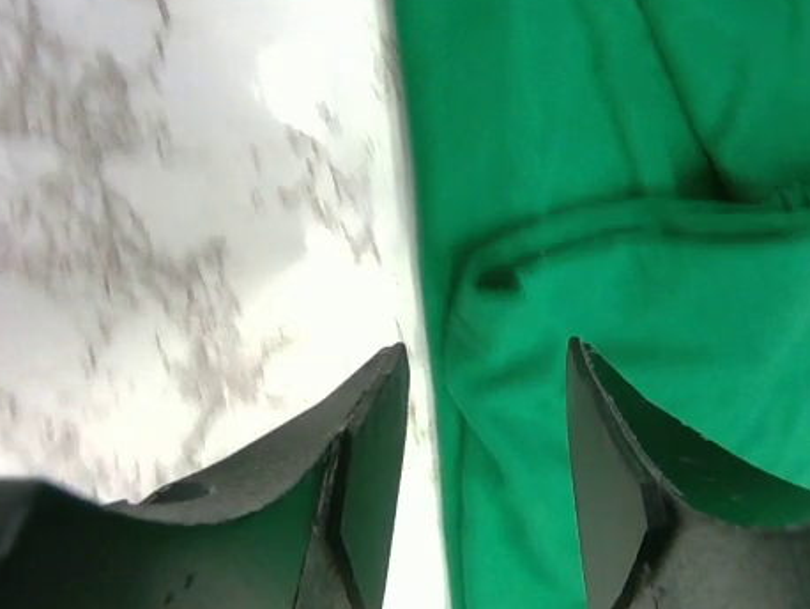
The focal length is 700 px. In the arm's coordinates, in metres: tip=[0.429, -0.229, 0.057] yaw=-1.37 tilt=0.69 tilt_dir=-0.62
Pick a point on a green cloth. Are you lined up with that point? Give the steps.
Green cloth: pixel (671, 48)
Going straight down, the gripper lands at: (398, 286)
Offset right in the picture ≈ 0.080 m
Offset up in the picture ≈ 0.055 m
Picture right, in the arm's axes = (cos(yaw), sin(yaw)) = (cos(-1.37), sin(-1.37)) = (0.199, -0.980)
Picture up, in the arm's axes = (-sin(yaw), cos(yaw)) = (0.980, 0.199)
Move = offset right × picture right + offset up × picture up = 0.080 × (0.199, -0.980) + 0.055 × (0.980, 0.199) = (0.070, -0.067) m
Target = tip + move = (0.429, -0.229) + (0.070, -0.067) = (0.499, -0.296) m
Length of the move = √(0.070² + (-0.067)²) = 0.097 m
Lined up (within 0.02 m)? 0.097 ≥ 0.02, so no
